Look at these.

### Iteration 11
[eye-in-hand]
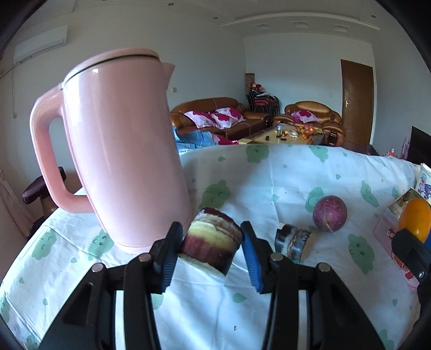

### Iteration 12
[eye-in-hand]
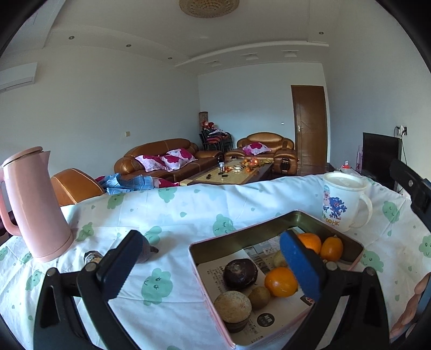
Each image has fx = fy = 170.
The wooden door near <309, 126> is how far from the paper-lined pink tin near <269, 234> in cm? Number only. 429.0
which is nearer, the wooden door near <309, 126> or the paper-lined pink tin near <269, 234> paper-lined pink tin
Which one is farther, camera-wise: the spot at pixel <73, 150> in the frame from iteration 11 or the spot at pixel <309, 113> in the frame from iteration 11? spot at pixel <309, 113> in the frame from iteration 11
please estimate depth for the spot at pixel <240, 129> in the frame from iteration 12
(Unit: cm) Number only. 421.5
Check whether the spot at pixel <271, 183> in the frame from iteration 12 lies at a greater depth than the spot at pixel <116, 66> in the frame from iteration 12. Nope
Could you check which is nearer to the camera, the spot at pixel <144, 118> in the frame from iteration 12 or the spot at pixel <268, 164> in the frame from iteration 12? spot at pixel <268, 164> in the frame from iteration 12
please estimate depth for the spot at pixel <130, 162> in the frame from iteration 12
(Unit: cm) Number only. 233.0
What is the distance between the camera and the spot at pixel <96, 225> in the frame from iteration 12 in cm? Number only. 30.7
